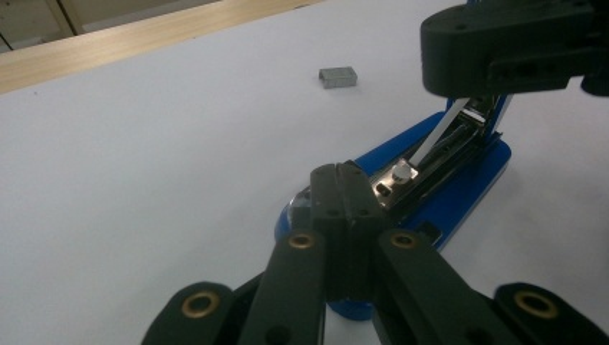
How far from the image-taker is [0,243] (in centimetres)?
12.7

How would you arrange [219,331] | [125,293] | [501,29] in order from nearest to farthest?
1. [219,331]
2. [501,29]
3. [125,293]

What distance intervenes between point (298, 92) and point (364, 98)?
1.75 inches

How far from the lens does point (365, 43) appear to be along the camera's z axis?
25.9cm

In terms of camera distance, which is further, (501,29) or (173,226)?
(173,226)

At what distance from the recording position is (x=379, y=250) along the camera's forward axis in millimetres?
69

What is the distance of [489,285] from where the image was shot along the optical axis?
13.0 cm

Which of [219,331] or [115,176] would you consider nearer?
[219,331]

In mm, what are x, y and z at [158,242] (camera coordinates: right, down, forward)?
(-62, 30, 133)

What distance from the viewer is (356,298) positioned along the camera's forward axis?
0.259ft

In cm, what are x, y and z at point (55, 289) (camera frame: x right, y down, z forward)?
(-9.5, 4.4, 11.7)

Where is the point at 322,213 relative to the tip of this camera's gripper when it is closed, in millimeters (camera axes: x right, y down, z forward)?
(-5, 3, -32)

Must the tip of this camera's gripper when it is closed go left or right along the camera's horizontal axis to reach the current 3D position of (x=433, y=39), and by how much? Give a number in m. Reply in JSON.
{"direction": "right", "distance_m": 0.028}

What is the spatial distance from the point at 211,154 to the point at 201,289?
115mm

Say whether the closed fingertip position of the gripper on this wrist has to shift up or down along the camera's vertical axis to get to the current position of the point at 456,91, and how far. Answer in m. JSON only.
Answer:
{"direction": "up", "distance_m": 0.032}

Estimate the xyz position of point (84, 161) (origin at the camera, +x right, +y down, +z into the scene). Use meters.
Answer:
(-0.113, -0.006, 0.158)

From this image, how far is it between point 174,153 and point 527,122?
0.22m

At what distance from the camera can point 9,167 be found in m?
0.15

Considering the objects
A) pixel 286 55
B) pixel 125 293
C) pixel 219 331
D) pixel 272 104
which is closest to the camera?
pixel 219 331

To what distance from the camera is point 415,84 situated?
225 mm

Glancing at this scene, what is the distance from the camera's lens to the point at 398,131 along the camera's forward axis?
190 millimetres

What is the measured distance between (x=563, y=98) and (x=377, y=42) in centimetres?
14.5

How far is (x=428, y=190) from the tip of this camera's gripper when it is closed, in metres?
0.04

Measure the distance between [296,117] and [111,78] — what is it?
126 mm

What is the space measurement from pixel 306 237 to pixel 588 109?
0.26 metres

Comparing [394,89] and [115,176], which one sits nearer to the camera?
[115,176]

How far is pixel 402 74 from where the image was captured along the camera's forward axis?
232 millimetres
